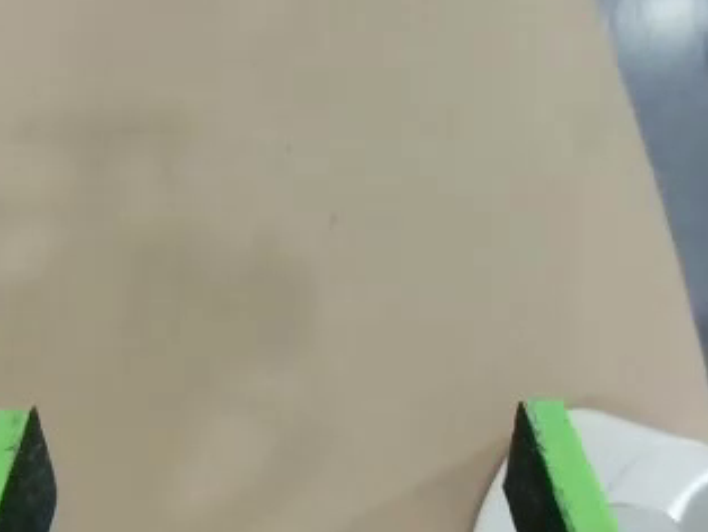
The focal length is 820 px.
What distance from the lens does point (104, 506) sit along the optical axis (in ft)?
1.272

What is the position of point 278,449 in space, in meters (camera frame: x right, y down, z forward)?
(-0.038, 0.096, 0.418)

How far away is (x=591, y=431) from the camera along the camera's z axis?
1.423 ft

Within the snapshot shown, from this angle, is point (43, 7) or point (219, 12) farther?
point (219, 12)

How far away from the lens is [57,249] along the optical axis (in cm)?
37.1

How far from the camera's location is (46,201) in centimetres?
36.7

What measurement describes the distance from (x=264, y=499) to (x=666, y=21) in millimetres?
1541

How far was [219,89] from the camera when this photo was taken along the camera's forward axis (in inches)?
15.44

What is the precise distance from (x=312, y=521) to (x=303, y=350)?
0.095 m

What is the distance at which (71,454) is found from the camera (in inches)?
14.96

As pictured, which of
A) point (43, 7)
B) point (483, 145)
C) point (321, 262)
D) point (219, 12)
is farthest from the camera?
point (483, 145)

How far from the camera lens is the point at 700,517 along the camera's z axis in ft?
1.461

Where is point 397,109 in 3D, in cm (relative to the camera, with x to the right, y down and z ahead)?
(2.4, -8.2, 42.7)

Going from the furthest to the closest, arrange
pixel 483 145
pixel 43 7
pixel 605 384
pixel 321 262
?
1. pixel 605 384
2. pixel 483 145
3. pixel 321 262
4. pixel 43 7

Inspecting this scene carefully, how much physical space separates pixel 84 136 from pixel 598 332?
1.038 ft

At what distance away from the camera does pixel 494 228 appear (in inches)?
17.86

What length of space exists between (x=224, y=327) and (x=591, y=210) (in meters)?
0.228

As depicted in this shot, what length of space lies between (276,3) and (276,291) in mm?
147

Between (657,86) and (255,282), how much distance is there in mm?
1448

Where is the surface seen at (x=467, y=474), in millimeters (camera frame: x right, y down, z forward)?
(66, 120, 459)

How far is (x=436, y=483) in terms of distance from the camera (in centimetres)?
45.3

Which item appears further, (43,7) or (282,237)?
(282,237)

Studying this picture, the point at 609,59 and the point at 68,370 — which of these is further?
the point at 609,59
